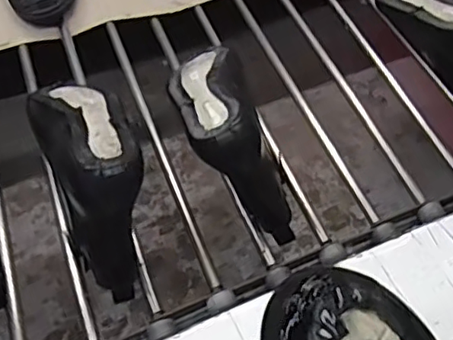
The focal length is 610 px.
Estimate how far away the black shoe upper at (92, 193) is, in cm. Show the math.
Endpoints: (52, 85), (132, 299)
Physical size ~ 21.8 cm
Apparent size = sqrt((132 - 52)**2 + (299 - 85)**2) = 228 px
Depth = focal length * physical size / apparent size = 610 * 21.8 / 228 = 58.3 cm
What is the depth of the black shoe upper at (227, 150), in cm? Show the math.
Endpoints: (212, 46), (281, 246)
Physical size ~ 21.5 cm
Apparent size = sqrt((281 - 212)**2 + (246 - 46)**2) = 212 px
Depth = focal length * physical size / apparent size = 610 * 21.5 / 212 = 61.9 cm
